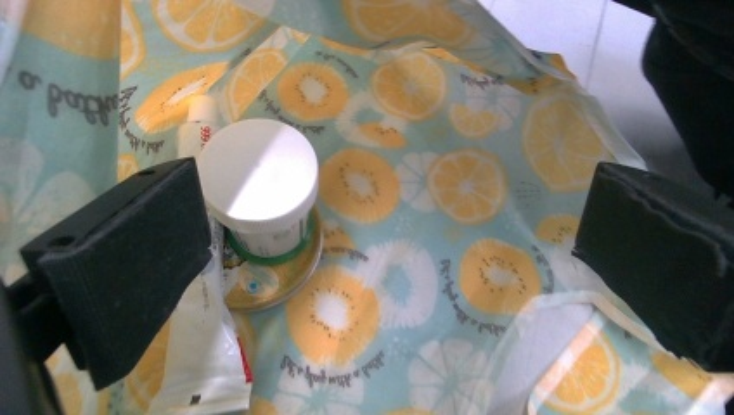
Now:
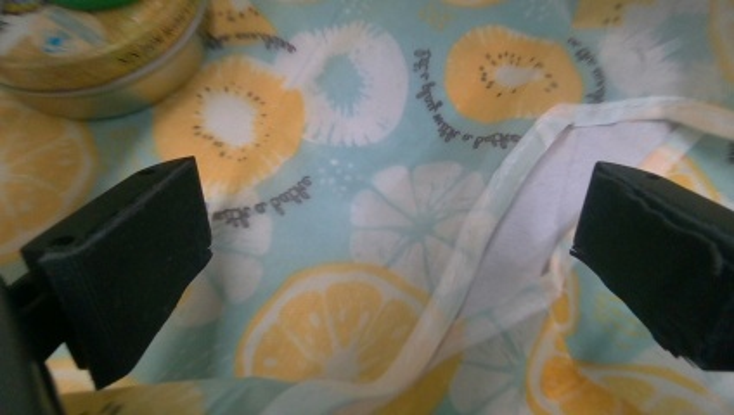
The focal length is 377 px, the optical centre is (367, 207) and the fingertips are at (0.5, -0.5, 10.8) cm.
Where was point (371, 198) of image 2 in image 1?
[419, 364]
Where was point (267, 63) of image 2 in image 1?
[352, 269]
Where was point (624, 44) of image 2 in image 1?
[564, 256]
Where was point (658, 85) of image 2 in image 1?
[584, 284]
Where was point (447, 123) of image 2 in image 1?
[461, 310]
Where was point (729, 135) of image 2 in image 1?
[623, 325]
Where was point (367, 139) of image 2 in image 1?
[415, 323]
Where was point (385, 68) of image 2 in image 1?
[423, 274]
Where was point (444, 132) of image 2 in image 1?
[460, 316]
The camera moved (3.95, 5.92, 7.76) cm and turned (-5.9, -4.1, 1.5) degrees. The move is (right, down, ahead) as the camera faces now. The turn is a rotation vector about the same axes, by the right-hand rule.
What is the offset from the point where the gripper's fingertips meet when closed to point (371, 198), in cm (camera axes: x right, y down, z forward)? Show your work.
In image 1: (419, 364)
Lens distortion: small
With the camera's turn undone = (419, 364) rotated by (5.9, 4.1, -1.5) degrees = (448, 320)
Parallax in y = 320 − 198 = 122 px
Pixels from centre = 320 − 207 = 113 px
Depth = (focal length × move down − pixels from centre × move ahead) ÷ parallax = (377 × 5.92 − 113 × 7.76) ÷ 122 = (2231.84 − 876.88) ÷ 122 = 1354.96 ÷ 122 = 11.1 cm
Right of the camera = (x − centre x) × depth ÷ focal length = (371 − 367) × 11.1 ÷ 377 = 0.1 cm
Down from the camera = (y − centre y) × depth ÷ focal length = (198 − 207) × 11.1 ÷ 377 = -0.3 cm
Offset = (right, down, depth) − fingertips = (0.1, -0.3, 11.1) − (0.5, -0.5, 10.8) = (-0.4, 0.2, 0.3) cm
Would closing now pinch that exact spot? yes
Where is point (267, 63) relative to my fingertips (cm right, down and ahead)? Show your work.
In image 1: (352, 269)
Lens distortion: small
With the camera's turn undone = (352, 269) rotated by (5.9, 4.1, -1.5) degrees = (380, 230)
Parallax in y = 230 − 63 = 167 px
Pixels from centre = 230 − 207 = 23 px
Depth = (focal length × move down − pixels from centre × move ahead) ÷ parallax = (377 × 5.92 − 23 × 7.76) ÷ 167 = (2231.84 − 178.48) ÷ 167 = 2053.36 ÷ 167 = 12.3 cm
Right of the camera = (x − centre x) × depth ÷ focal length = (267 − 367) × 12.3 ÷ 377 = -3.3 cm
Down from the camera = (y − centre y) × depth ÷ focal length = (63 − 207) × 12.3 ÷ 377 = -4.7 cm
Offset = (right, down, depth) − fingertips = (-3.3, -4.7, 12.3) − (0.5, -0.5, 10.8) = (-3.8, -4.2, 1.5) cm
Would closing now pinch that exact spot? no
